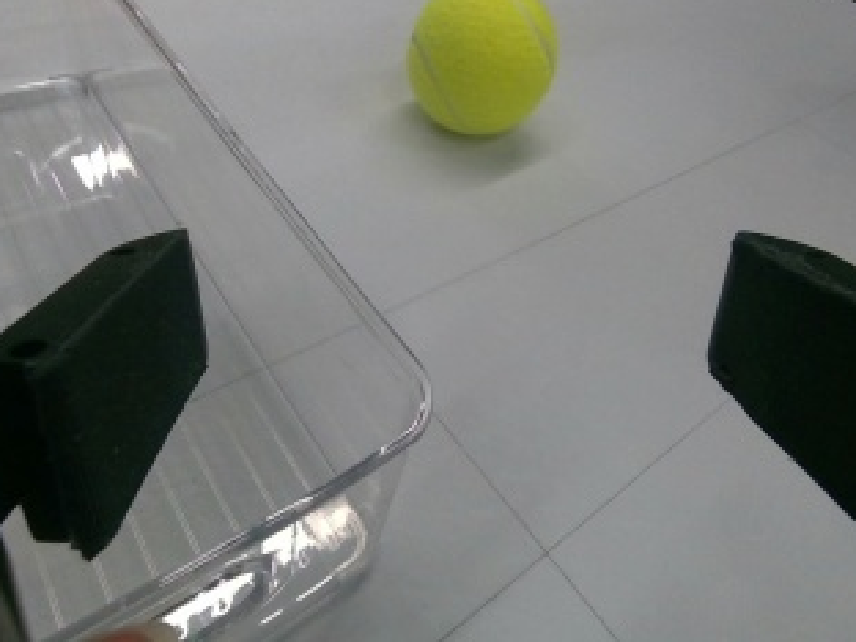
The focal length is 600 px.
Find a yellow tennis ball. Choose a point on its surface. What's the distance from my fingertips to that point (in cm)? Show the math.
Where the fingertips would meet: at (446, 287), depth ≈ 10.8 cm
Yellow tennis ball: at (481, 50), depth ≈ 24.1 cm
Forward = object depth - fingertip depth = 24.1 - 10.8 = 13.3 cm
Right of the fingertips ≈ 2.0 cm
Down from the fingertips ≈ -10.2 cm
Straight-line distance = √(forward² + right² + down²) = √(13.3² + 2.0² + (-10.2)²) = 16.9 cm
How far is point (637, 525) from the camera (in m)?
0.171
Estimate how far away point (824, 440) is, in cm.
7.5
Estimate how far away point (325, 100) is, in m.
0.287
